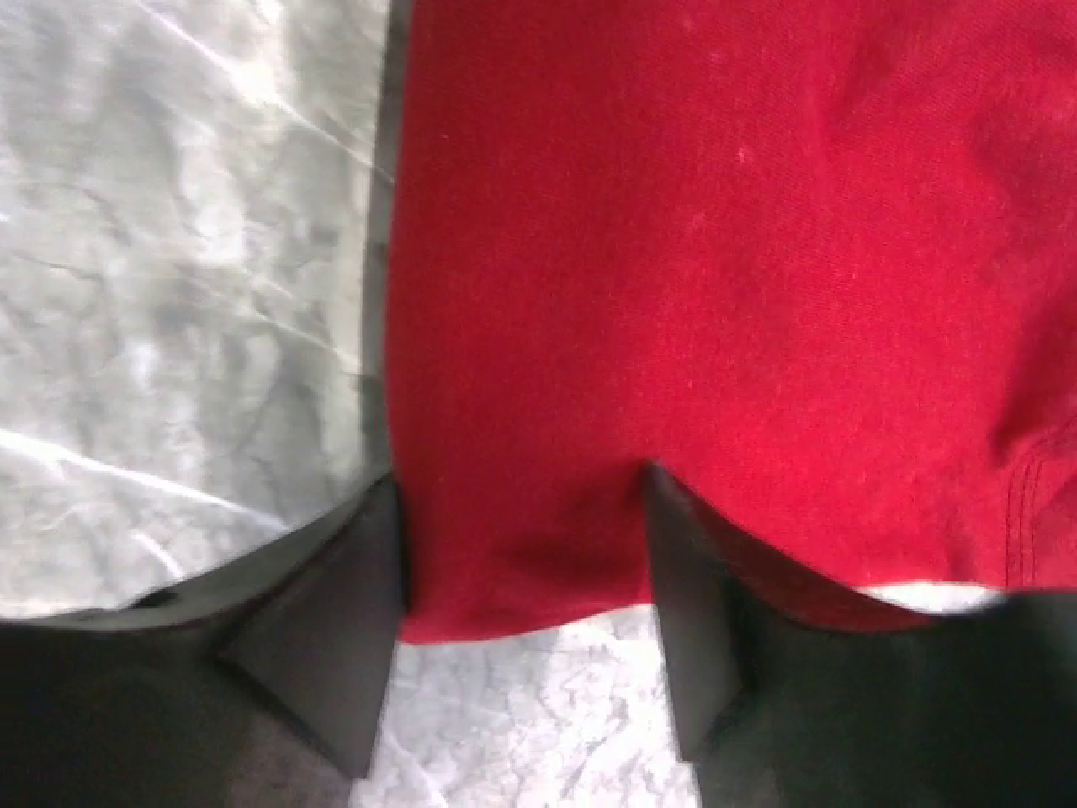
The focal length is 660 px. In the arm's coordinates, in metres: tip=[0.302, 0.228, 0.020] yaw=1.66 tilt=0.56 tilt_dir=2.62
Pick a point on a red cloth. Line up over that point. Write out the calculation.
Red cloth: at (749, 244)
Where the gripper would land: (528, 482)
Error right in the picture ≈ 0.052 m
Error up in the picture ≈ 0.050 m
Picture right, in the arm's axes = (cos(yaw), sin(yaw)) = (cos(1.66), sin(1.66)) = (-0.089, 0.996)
Picture up, in the arm's axes = (-sin(yaw), cos(yaw)) = (-0.996, -0.089)
Move = error right × picture right + error up × picture up = 0.052 × (-0.089, 0.996) + 0.050 × (-0.996, -0.089) = (-0.054, 0.047) m
Target = tip + move = (0.302, 0.228) + (-0.054, 0.047) = (0.248, 0.275) m
Distance to move = √((-0.054)² + 0.047²) = 0.072 m
Already lined up (within 0.02 m)? 0.072 ≥ 0.02, so no
